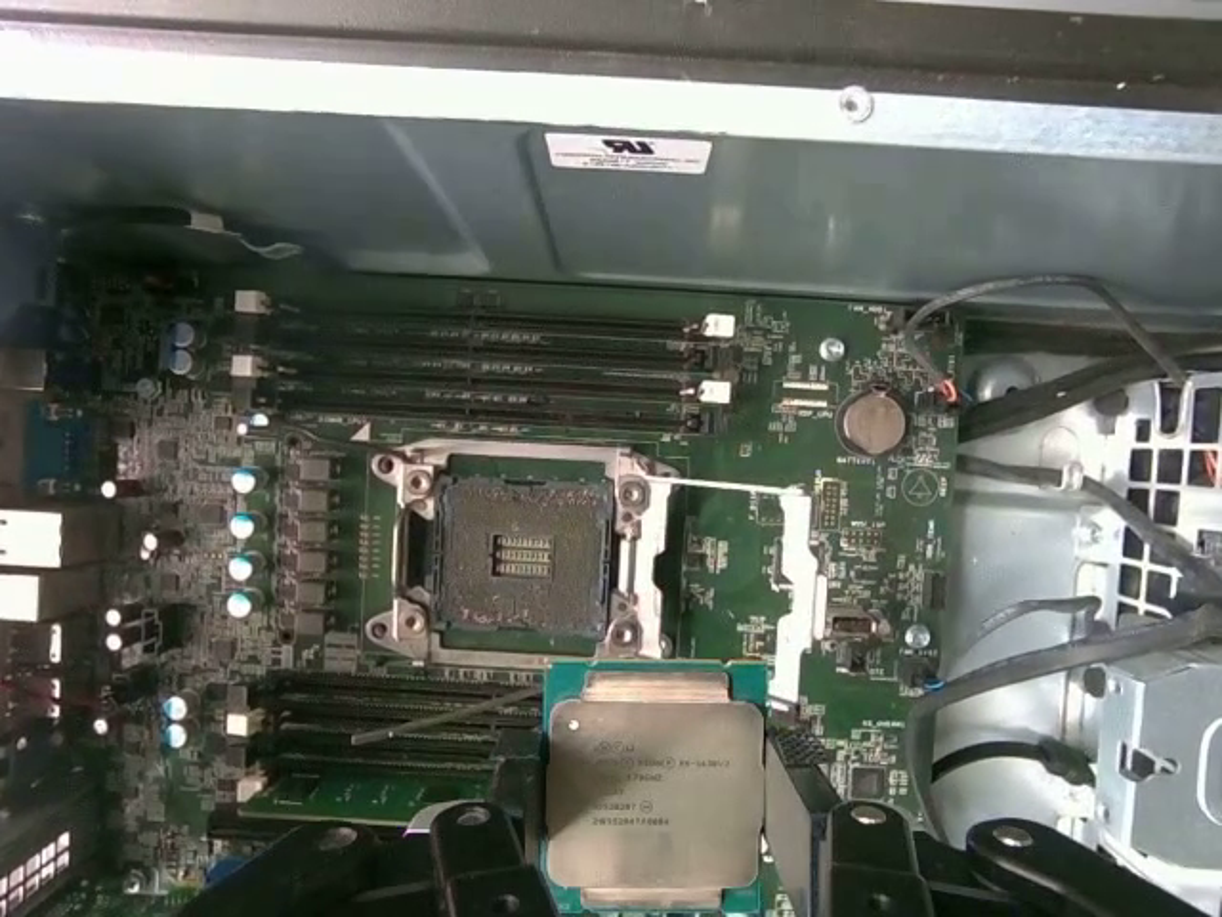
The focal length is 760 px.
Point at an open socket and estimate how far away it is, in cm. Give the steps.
Pixel: (522, 558)
Opposite edges: (394, 550), (656, 559)
Size in pixels = √((656 - 394)² + (559 - 550)²) = 262 px
Actual size ≈ 8.7 cm
Depth = focal length · actual size / size in pixels = 760 · 8.7 / 262 = 25.2 cm
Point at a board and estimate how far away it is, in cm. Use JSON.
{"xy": [764, 365], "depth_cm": 25.4}
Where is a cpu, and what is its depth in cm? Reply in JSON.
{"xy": [652, 799], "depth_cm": 14.6}
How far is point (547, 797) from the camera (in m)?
0.146
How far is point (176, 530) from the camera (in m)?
0.255
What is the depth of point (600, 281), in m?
0.249
